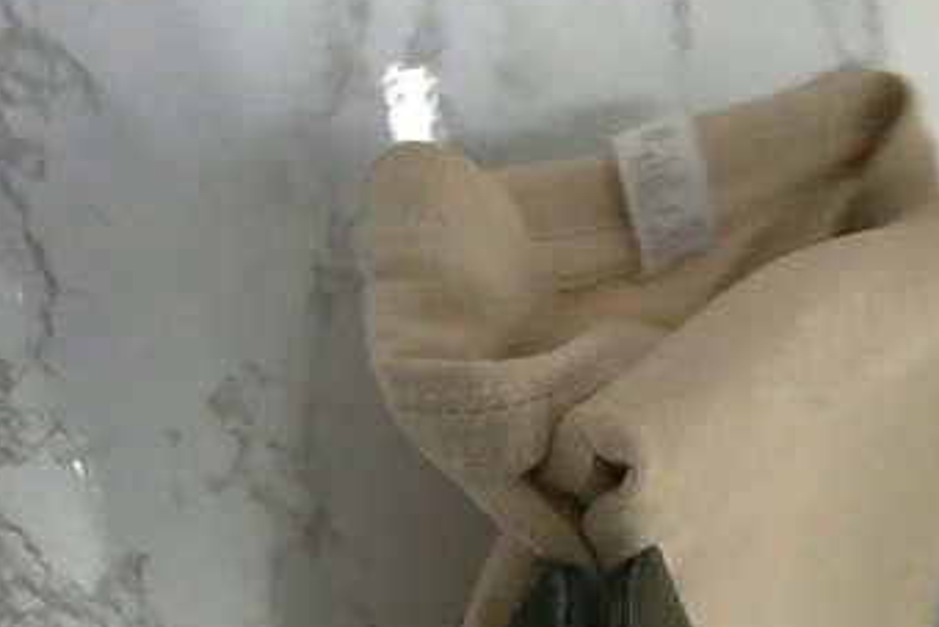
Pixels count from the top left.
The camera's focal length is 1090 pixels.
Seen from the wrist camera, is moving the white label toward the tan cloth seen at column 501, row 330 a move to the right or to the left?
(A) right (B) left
(B) left
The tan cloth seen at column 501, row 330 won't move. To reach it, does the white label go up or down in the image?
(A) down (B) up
(A) down
